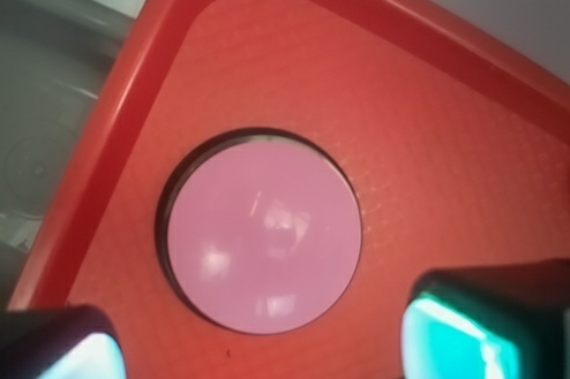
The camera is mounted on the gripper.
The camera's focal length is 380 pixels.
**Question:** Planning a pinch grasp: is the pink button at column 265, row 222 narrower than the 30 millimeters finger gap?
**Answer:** nope

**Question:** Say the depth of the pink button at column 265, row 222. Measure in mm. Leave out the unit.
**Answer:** 136

